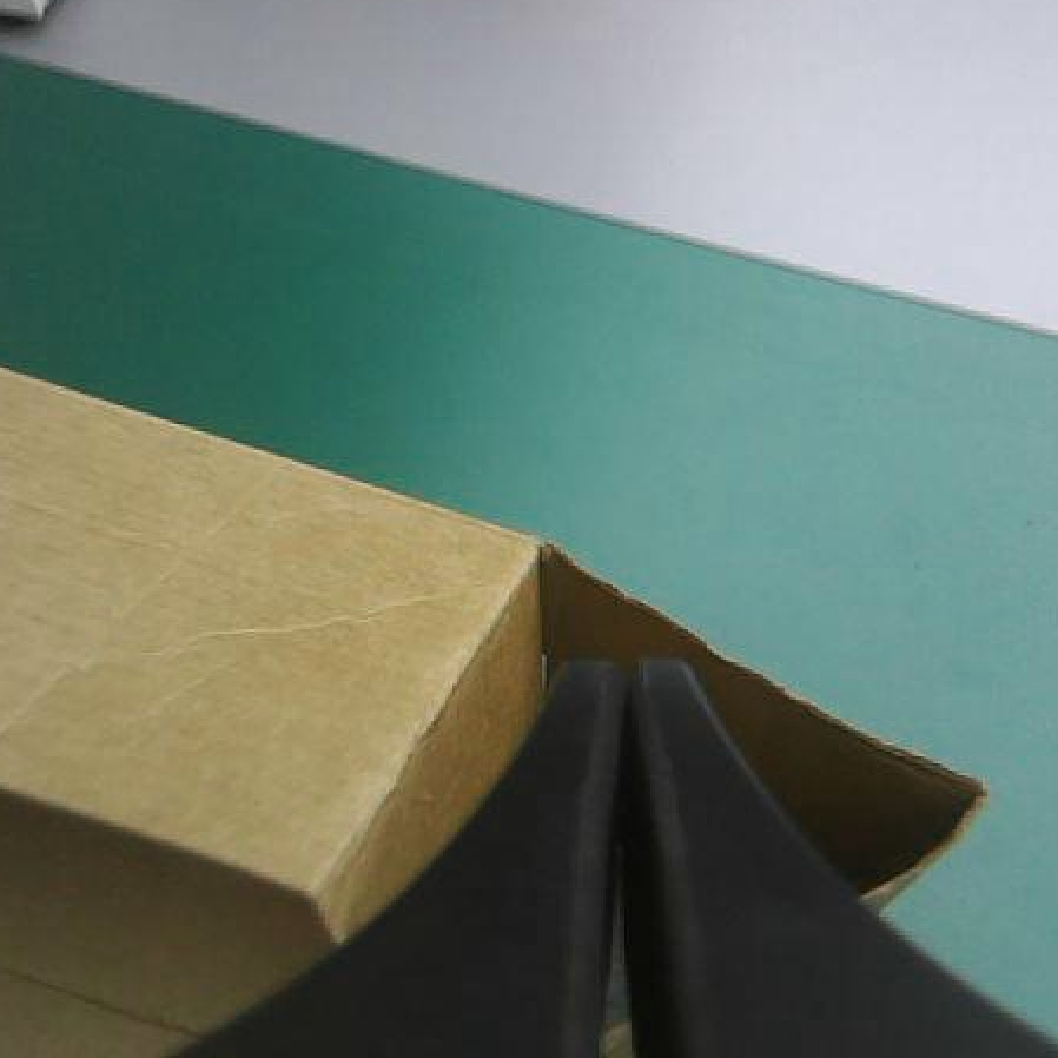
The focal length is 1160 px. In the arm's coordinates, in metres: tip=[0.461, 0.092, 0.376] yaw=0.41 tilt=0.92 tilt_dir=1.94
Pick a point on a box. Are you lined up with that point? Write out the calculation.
Box: at (196, 686)
Where the gripper would land, going straight down: (552, 1029)
Offset right in the picture: about -0.068 m
Offset up in the picture: about 0.032 m
Picture right, in the arm's axes = (cos(yaw), sin(yaw)) = (cos(0.41), sin(0.41)) = (0.917, 0.399)
Picture up, in the arm's axes = (-sin(yaw), cos(yaw)) = (-0.399, 0.917)
Move = offset right * picture right + offset up * picture up = -0.068 * (0.917, 0.399) + 0.032 * (-0.399, 0.917) = (-0.075, 0.002) m
Goal = tip + move = (0.461, 0.092) + (-0.075, 0.002) = (0.386, 0.094) m
Length of the move = sqrt((-0.075)^2 + 0.002^2) = 0.075 m
Lined up (within 0.02 m)? 0.075 >= 0.02, so no
